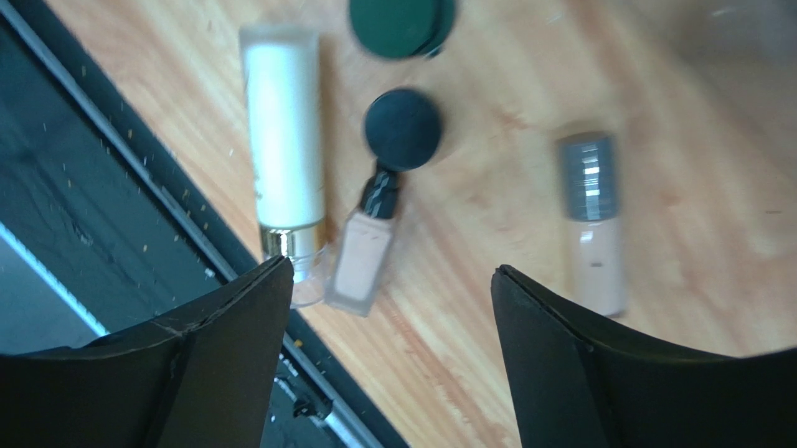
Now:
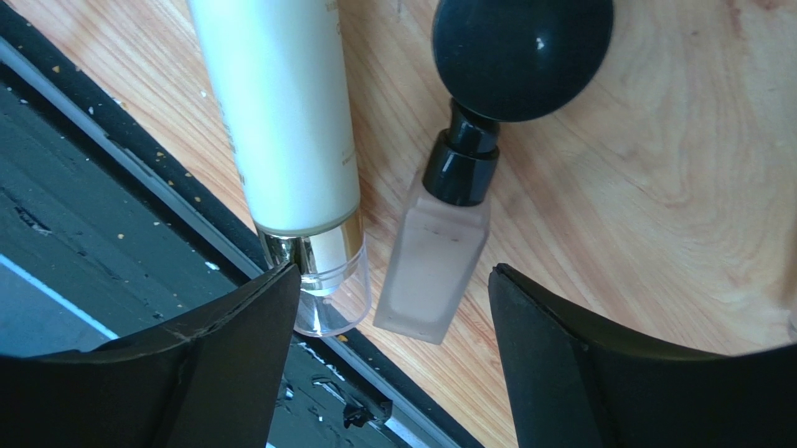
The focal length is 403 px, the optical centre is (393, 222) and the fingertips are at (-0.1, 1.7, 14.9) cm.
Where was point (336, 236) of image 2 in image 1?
[310, 233]
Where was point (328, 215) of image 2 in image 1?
[307, 219]
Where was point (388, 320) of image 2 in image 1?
[333, 300]
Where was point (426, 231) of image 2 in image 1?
[359, 233]
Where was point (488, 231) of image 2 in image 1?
[394, 235]
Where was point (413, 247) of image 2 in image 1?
[351, 244]
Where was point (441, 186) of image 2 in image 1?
[368, 206]
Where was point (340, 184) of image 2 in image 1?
[315, 202]
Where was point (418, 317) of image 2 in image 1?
[353, 296]
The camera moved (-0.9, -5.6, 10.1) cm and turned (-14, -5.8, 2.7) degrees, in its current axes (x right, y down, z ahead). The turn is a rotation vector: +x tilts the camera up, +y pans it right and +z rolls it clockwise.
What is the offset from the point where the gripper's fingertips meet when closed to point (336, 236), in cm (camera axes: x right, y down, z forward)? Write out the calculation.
Match in image 1: (310, 233)
Lens distortion: small
With the camera's turn undone = (310, 233) rotated by (14, 5.8, -2.7) degrees = (349, 137)
Parallax in y = 137 − 236 = -99 px
Pixels from centre = 137 − 222 = -85 px
Depth = (focal length × move down − pixels from centre × move ahead) / parallax = (403 × (-5.6) − (-85) × 10.1) / (-99) = (-2256.8 − (-858.5)) / (-99) = -1398.3 / (-99) = 14.1 cm
Right of the camera = (x − centre x) × depth / focal length = (336 − 393) × 14.1 / 403 = -2.0 cm
Down from the camera = (y − centre y) × depth / focal length = (236 − 222) × 14.1 / 403 = 0.5 cm
Offset = (right, down, depth) − fingertips = (-2.0, 0.5, 14.1) − (-0.1, 1.7, 14.9) = (-1.9, -1.2, -0.8) cm
If I closed now, would that point be between the fingertips? maybe
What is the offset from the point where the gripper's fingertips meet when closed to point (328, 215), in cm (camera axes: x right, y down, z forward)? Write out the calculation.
Match in image 1: (307, 219)
Lens distortion: small
With the camera's turn undone = (307, 219) rotated by (14, 5.8, -2.7) degrees = (345, 122)
Parallax in y = 122 − 215 = -93 px
Pixels from centre = 122 − 222 = -100 px
Depth = (focal length × move down − pixels from centre × move ahead) / parallax = (403 × (-5.6) − (-100) × 10.1) / (-93) = (-2256.8 − (-1010)) / (-93) = -1246.8 / (-93) = 13.4 cm
Right of the camera = (x − centre x) × depth / focal length = (328 − 393) × 13.4 / 403 = -2.2 cm
Down from the camera = (y − centre y) × depth / focal length = (215 − 222) × 13.4 / 403 = -0.2 cm
Offset = (right, down, depth) − fingertips = (-2.2, -0.2, 13.4) − (-0.1, 1.7, 14.9) = (-2.1, -1.9, -1.5) cm
If I closed now, would that point be between the fingertips? no
